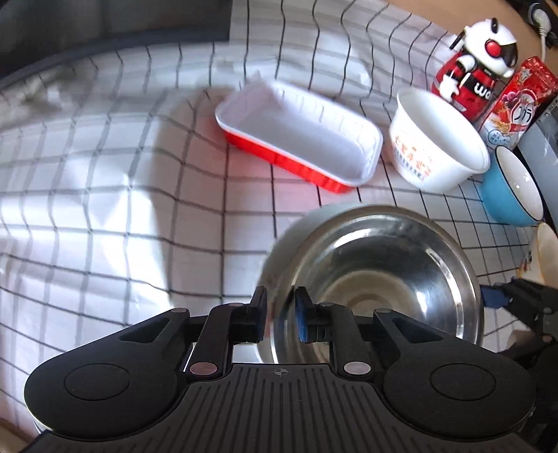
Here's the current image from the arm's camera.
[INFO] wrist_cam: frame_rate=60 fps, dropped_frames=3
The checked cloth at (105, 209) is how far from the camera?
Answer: 18.7 centimetres.
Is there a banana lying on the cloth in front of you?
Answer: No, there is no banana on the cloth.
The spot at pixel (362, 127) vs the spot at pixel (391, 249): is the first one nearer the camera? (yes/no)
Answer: No.
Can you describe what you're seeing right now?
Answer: A black gripper is over a shiny metal bowl on a white cloth with a dark grid pattern, with a white and red tray, a few cups or bowls, and a red and white figure nearby.
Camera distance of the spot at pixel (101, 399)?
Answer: 4.0 centimetres.
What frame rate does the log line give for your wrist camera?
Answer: 60 fps
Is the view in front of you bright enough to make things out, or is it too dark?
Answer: It is bright enough to make things out clearly.
